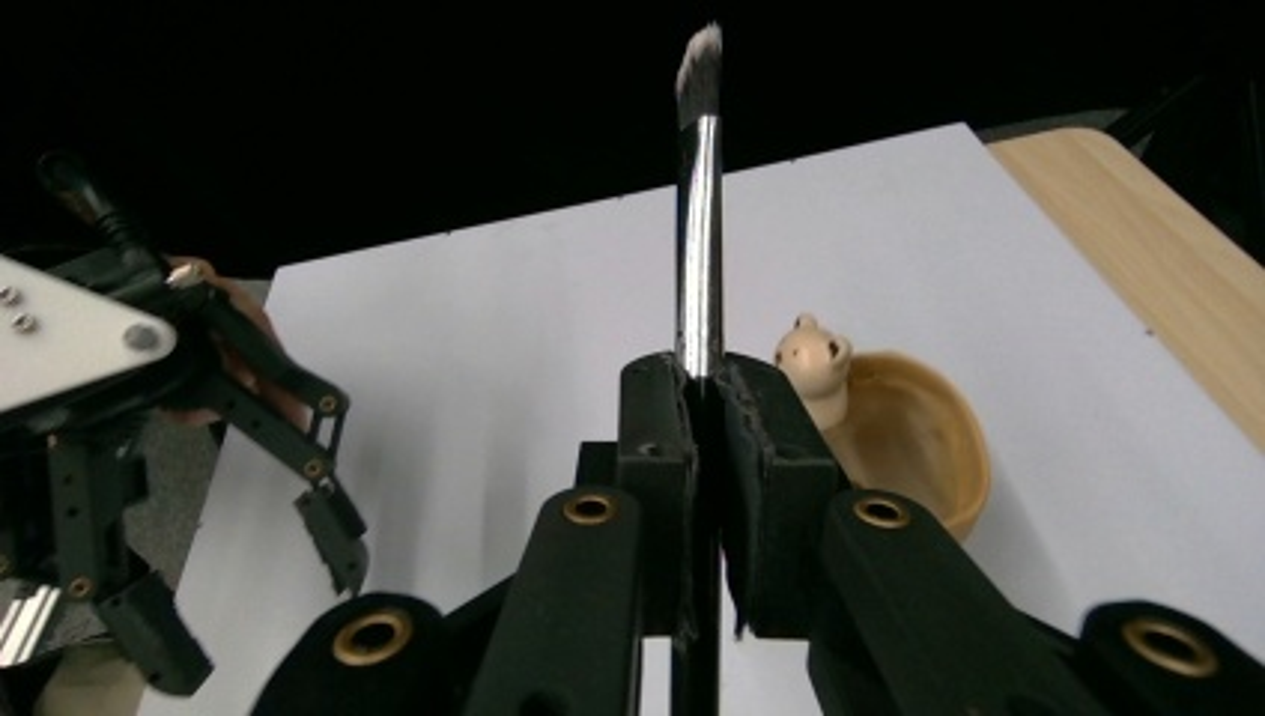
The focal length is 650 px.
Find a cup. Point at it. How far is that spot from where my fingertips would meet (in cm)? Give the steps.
Where the fingertips would meet: pixel (683, 395), depth: about 11.2 cm
Cup: pixel (896, 434), depth: about 26.5 cm
Forward = object depth - fingertip depth = 26.5 - 11.2 = 15.3 cm
Right of the fingertips: about 9.9 cm
Down from the fingertips: about 2.5 cm
Straight-line distance = sqrt(forward^2 + right^2 + down^2) = sqrt(15.3^2 + 9.9^2 + 2.5^2) = 18.4 cm
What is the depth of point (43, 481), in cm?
20.2
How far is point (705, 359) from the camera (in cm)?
10.0
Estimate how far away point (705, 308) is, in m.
0.100
